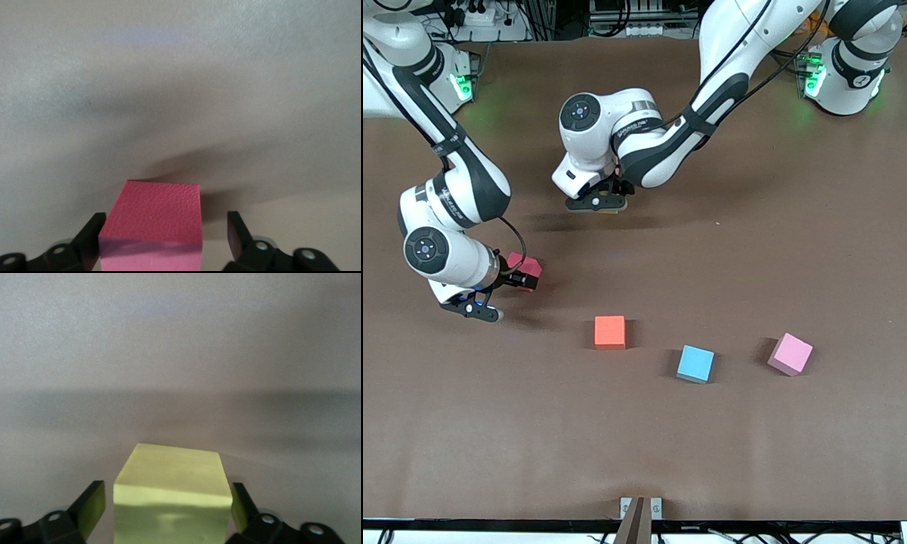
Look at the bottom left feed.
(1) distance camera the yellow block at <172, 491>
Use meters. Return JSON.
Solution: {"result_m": 0.111}
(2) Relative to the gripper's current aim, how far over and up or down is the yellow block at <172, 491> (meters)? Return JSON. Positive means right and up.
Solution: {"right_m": 0.005, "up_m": 0.026}
